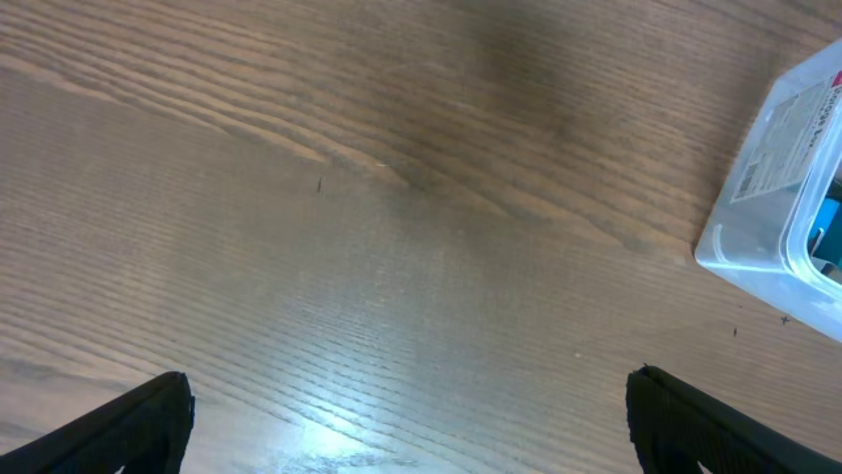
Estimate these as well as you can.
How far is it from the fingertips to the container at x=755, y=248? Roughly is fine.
0.25m.

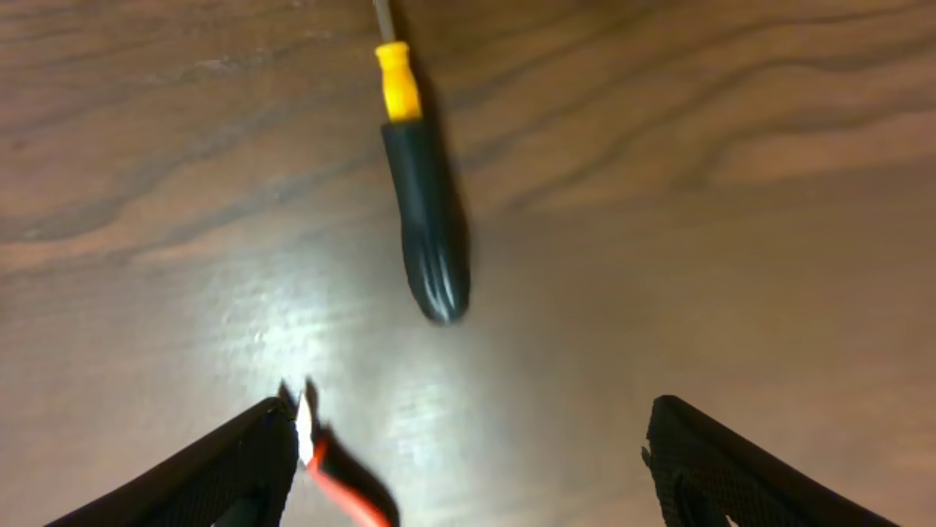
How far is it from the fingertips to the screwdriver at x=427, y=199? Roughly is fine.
0.09m.

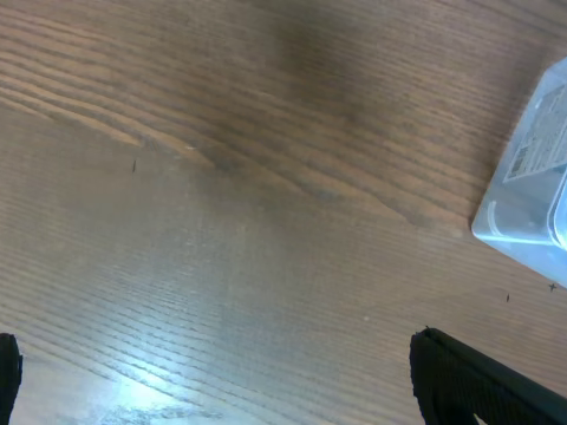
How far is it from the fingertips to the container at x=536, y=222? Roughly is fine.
0.24m.

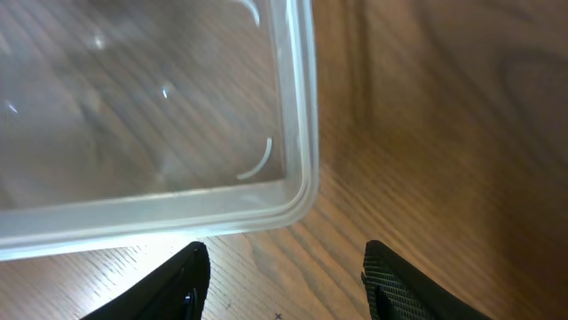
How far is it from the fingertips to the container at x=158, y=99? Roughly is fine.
0.18m.

